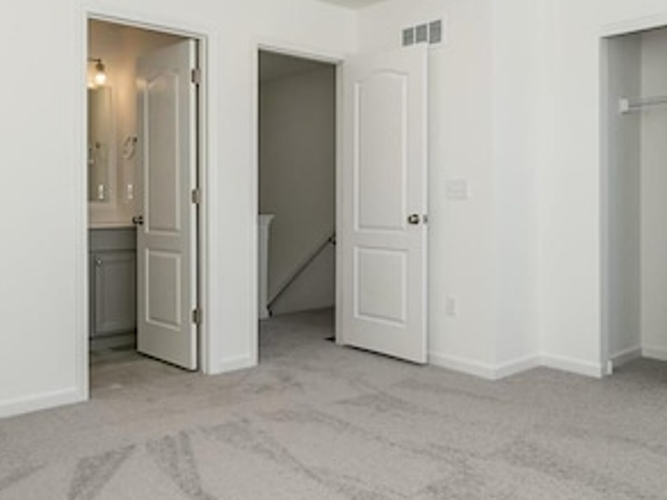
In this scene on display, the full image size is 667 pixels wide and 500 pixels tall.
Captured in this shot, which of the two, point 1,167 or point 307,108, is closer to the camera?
point 1,167

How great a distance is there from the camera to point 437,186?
447 cm

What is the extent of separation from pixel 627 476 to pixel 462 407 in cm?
102

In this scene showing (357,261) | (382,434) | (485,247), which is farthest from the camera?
(357,261)

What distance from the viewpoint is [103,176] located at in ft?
18.4

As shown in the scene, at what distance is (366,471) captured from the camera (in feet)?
9.07

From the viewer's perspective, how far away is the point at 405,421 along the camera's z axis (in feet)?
11.1

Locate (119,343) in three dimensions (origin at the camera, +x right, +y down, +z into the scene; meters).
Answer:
(-1.60, 0.69, 5.18)

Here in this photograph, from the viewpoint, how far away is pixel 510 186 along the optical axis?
14.0 ft

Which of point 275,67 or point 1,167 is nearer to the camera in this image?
point 1,167

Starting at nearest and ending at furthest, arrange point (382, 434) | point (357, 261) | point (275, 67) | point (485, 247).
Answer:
point (382, 434)
point (485, 247)
point (357, 261)
point (275, 67)

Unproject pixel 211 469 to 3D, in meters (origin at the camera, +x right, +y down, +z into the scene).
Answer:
(-0.49, 0.88, 2.80)

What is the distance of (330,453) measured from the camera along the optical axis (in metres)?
2.96

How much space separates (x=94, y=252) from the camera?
16.3 feet

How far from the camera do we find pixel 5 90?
342 centimetres

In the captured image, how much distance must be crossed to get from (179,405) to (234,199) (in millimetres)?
1369

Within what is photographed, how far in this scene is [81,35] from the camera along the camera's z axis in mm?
3656

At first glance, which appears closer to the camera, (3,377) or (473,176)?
(3,377)

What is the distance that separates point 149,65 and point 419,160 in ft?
6.61

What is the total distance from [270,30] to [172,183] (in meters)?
1.22

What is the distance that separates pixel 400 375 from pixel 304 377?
60 centimetres

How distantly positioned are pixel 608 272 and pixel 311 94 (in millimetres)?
4132

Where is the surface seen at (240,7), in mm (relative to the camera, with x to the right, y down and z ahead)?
(-601, -1584, 4359)
